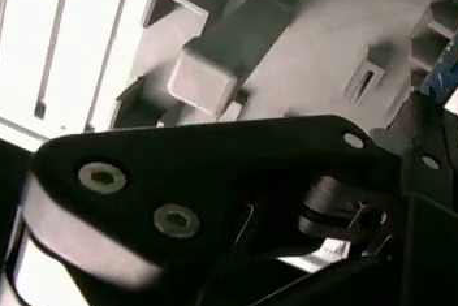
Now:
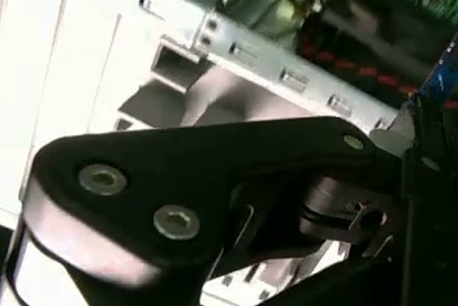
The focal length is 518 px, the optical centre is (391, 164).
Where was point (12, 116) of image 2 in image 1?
[31, 10]
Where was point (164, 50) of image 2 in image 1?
out of view
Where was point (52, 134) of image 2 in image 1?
[76, 32]
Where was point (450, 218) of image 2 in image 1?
on the gripper
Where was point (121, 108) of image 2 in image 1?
out of view
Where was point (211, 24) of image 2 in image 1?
out of view
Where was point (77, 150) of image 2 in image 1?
on the gripper
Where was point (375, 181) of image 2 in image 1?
on the gripper
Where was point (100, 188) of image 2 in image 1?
on the gripper
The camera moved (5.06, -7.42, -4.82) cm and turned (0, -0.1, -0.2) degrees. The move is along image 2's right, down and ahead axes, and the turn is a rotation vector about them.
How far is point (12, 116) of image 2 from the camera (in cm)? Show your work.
Match in image 1: (31, 10)
Lens distortion: too large to triangulate
Estimated depth ≈ 42.3 cm
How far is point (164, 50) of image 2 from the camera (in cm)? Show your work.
Match in image 1: out of view, so can't triangulate
Estimated depth ≈ 34.7 cm
